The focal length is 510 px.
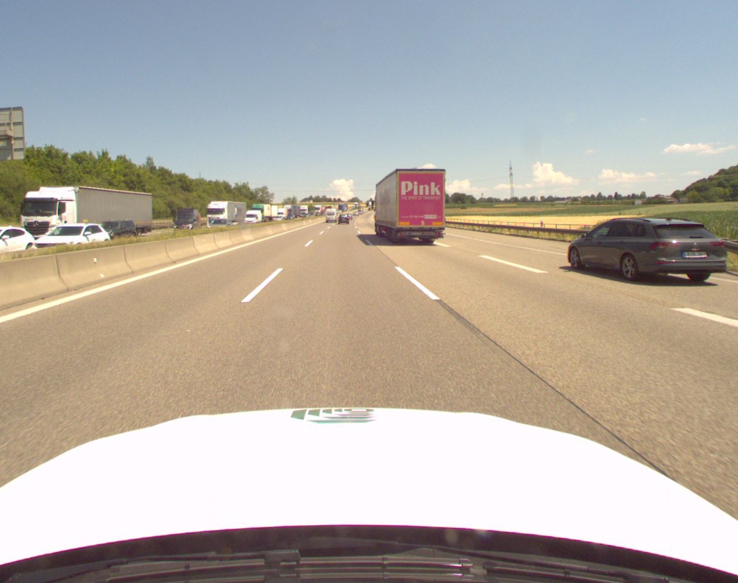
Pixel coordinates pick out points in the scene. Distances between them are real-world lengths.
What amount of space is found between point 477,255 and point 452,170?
267 inches

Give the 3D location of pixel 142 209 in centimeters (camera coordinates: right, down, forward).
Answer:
(-2076, -735, 4461)

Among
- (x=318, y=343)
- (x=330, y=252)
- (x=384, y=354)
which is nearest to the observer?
(x=384, y=354)

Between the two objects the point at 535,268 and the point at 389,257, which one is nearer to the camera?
the point at 535,268

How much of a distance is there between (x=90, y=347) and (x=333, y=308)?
3.82 meters

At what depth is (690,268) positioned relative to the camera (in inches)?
418

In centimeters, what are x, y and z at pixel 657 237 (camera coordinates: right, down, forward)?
(618, -121, 1156)

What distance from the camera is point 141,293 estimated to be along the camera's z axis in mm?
10453

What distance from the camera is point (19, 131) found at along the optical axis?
1228 inches

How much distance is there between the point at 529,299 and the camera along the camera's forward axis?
9788mm

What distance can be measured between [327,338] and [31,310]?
5743 millimetres

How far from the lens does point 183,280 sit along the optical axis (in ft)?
42.0

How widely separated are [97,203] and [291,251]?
21635 millimetres

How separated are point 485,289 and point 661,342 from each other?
4.56 metres

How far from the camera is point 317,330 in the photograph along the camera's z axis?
7.13m

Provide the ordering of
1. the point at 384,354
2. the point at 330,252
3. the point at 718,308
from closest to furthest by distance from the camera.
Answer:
the point at 384,354, the point at 718,308, the point at 330,252

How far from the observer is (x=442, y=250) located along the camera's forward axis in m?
23.6

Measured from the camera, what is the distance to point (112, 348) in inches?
238

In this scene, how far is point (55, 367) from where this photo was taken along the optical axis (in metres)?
5.31

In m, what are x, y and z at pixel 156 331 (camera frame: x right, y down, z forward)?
(-2.92, 0.54, 6.89)

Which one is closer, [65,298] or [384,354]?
[384,354]

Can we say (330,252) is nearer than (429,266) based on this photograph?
No

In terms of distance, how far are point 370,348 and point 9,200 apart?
63.1 m
